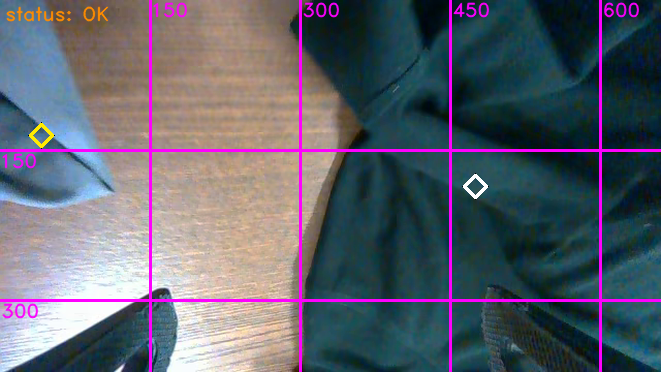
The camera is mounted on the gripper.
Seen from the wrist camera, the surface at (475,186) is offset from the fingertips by 104 millimetres right.
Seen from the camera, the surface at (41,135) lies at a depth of 130 millimetres.
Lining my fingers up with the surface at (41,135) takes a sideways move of 113 millimetres left.
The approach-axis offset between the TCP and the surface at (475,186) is 146 millimetres.
